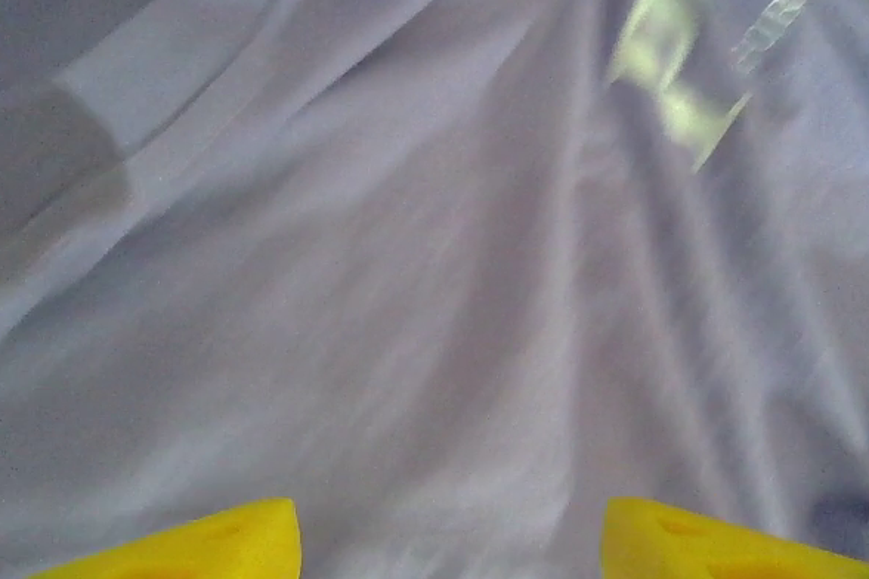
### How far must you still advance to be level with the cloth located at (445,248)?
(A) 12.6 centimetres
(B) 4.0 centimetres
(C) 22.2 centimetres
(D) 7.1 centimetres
D

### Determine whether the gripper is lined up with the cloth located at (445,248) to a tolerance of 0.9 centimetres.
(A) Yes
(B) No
B

